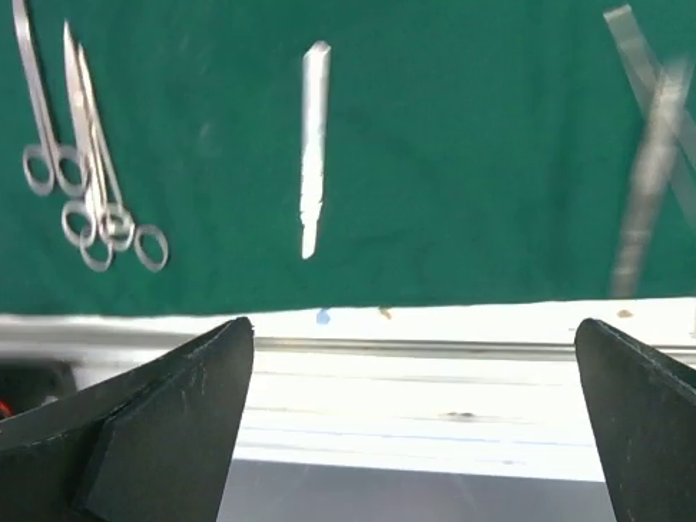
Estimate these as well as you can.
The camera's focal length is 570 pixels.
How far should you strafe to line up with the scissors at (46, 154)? Left by 0.241m
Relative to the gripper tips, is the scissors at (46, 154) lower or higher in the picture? Higher
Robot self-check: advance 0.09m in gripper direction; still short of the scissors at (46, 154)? Yes
